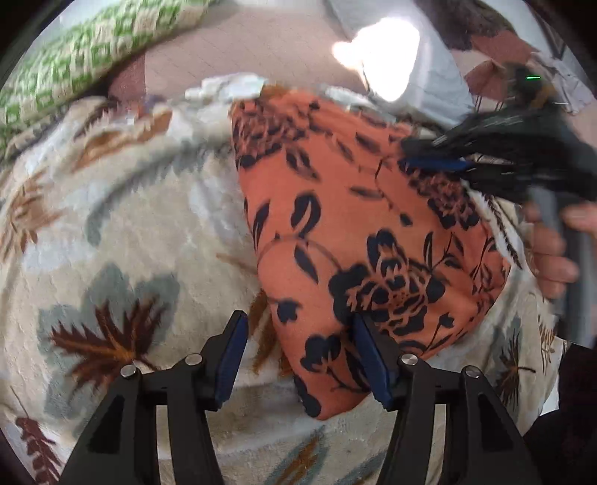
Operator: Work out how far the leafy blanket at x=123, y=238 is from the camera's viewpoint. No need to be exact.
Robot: Roughly 15 cm.
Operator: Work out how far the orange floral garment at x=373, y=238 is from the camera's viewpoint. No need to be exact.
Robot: Roughly 13 cm.
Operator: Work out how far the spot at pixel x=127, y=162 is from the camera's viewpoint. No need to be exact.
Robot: Roughly 19 cm.
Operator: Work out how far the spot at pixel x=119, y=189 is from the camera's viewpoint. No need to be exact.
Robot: Roughly 17 cm.
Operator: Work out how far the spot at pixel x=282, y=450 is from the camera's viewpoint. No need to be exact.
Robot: Roughly 10 cm.
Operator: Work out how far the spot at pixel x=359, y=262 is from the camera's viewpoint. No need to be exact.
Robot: Roughly 12 cm.
